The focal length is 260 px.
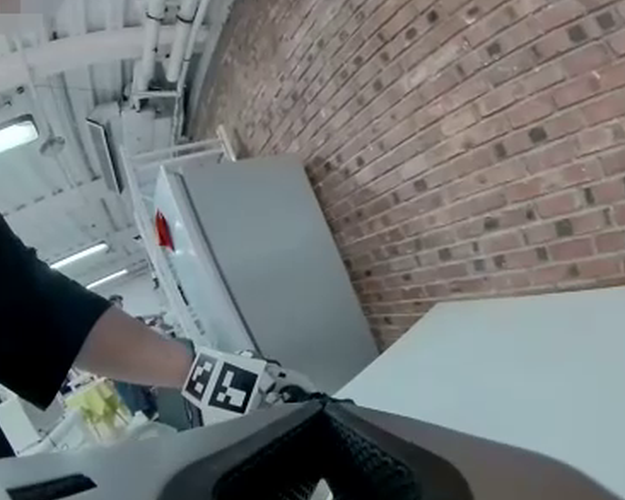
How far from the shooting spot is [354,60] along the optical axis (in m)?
0.786

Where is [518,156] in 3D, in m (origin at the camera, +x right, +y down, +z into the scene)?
(0.507, -0.245, 0.526)

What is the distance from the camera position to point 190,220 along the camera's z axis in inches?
30.23

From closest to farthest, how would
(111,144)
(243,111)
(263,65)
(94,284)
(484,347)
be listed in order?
(484,347), (263,65), (243,111), (111,144), (94,284)

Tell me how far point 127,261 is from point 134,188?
3281mm

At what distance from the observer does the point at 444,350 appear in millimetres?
557

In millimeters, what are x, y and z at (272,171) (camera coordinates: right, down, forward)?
(-156, -306, 990)

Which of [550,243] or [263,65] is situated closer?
[550,243]

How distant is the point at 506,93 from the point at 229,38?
5.018ft

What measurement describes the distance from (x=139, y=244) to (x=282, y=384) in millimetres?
4521

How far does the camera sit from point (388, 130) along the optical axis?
0.792 m

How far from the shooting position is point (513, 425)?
27.4cm

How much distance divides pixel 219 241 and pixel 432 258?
2.303 feet

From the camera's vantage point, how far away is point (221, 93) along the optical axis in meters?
1.559

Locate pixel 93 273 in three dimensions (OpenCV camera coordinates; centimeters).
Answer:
(-341.7, 30.8, 337.1)

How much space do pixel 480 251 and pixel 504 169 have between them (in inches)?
9.59

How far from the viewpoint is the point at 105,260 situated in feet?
11.523

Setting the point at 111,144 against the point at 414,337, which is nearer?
the point at 414,337

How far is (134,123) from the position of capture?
70.14 inches

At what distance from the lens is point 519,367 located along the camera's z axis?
37.8 cm

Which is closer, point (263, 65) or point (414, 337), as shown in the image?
point (414, 337)

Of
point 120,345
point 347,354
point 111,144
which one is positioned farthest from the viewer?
point 111,144

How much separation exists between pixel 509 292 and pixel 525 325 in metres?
0.174
